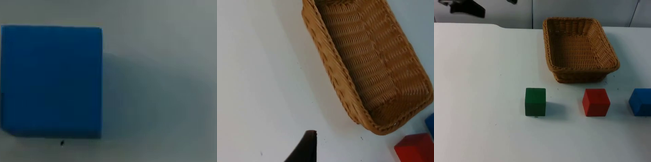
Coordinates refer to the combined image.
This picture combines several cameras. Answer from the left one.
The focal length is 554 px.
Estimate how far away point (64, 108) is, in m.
0.266
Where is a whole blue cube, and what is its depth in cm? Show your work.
Position in the image: (52, 78)
Edges: (0, 80), (103, 83)
Span in the image = √((103 - 0)² + (83 - 80)²) = 103 px
Physical span ≈ 4.9 cm
Depth = focal length · physical span / span in the image = 554 · 4.9 / 103 = 26.4 cm
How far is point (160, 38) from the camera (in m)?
0.321
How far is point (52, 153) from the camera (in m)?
0.314
